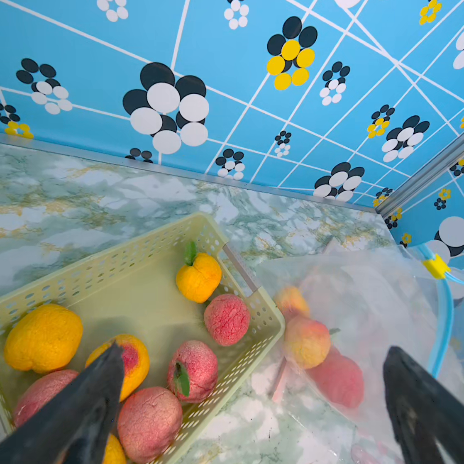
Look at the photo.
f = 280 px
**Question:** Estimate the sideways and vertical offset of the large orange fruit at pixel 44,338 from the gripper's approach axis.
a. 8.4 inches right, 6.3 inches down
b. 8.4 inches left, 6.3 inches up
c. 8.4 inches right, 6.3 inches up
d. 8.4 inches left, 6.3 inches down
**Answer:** d. 8.4 inches left, 6.3 inches down

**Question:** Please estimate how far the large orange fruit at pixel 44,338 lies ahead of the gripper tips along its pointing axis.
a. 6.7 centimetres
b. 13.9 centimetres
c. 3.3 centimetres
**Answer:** b. 13.9 centimetres

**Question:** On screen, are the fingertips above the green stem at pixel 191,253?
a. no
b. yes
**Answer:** a. no

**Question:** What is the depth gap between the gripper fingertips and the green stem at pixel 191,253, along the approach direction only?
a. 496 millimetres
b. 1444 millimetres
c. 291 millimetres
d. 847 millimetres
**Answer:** c. 291 millimetres

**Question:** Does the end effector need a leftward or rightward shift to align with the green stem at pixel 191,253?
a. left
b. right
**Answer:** a. left

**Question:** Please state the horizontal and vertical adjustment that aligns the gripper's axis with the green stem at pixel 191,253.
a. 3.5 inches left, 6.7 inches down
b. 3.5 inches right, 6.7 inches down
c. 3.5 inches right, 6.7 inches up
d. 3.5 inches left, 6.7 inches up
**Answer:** a. 3.5 inches left, 6.7 inches down

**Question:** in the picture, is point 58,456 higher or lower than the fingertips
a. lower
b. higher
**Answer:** a. lower

